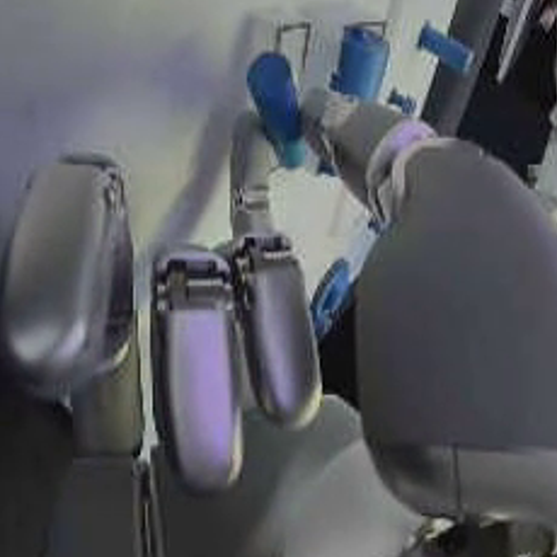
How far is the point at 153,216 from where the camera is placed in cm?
12.1

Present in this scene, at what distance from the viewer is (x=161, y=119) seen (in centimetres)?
10.1

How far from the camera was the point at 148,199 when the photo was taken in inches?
4.53

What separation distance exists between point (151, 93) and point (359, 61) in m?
0.088

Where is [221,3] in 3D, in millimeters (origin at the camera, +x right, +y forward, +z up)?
(-21, 92, 72)

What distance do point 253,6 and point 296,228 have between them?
0.134 m

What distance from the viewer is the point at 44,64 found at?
0.064 metres

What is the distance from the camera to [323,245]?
11.08 inches

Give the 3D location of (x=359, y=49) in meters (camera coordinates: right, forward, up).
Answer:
(0.034, 0.122, 0.078)

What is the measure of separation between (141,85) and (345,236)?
25.3 centimetres

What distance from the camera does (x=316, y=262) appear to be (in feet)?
0.954

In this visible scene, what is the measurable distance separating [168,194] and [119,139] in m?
0.030

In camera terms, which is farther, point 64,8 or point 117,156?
point 117,156

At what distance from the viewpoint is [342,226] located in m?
0.296

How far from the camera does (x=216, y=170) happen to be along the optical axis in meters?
0.134

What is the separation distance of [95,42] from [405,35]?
0.671 ft

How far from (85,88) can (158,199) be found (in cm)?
4.7

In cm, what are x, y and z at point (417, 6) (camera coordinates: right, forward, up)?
(9.8, 18.4, 15.5)

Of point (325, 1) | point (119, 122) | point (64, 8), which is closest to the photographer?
point (64, 8)

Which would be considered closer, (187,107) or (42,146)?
(42,146)

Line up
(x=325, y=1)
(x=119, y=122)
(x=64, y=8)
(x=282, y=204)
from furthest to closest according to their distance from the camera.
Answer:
(x=282, y=204)
(x=325, y=1)
(x=119, y=122)
(x=64, y=8)

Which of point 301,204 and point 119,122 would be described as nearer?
point 119,122

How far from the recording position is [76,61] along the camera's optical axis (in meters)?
0.070
